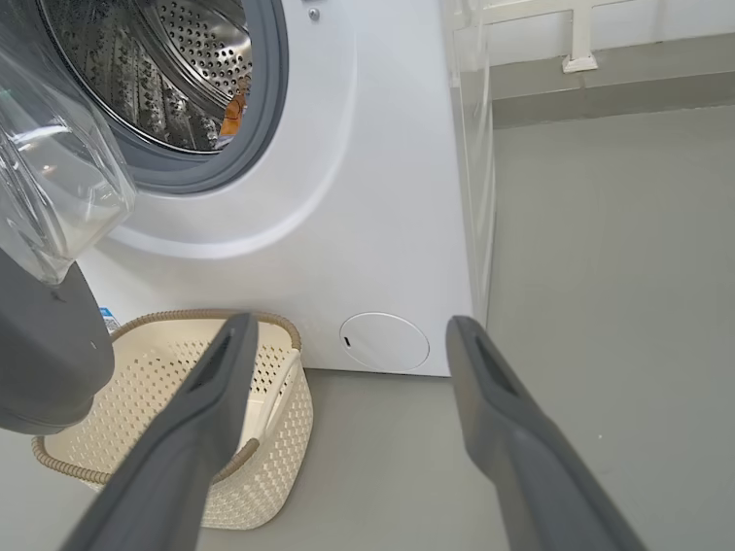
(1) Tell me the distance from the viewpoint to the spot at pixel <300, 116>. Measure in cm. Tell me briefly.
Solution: 40.4cm, roughly.
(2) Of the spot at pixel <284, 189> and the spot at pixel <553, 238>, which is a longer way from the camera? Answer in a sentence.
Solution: I think the spot at pixel <553, 238>.
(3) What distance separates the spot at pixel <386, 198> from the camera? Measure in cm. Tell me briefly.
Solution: Roughly 41.8cm from the viewpoint.
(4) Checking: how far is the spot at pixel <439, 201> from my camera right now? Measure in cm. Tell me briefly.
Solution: Roughly 40.8cm from the viewpoint.
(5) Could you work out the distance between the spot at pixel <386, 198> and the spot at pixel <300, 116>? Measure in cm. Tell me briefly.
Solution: Estimated: 10.3cm.
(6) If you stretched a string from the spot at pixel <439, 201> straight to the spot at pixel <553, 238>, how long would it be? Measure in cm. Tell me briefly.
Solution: About 40.5cm.
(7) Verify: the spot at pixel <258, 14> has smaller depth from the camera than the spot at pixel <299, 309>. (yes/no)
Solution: yes
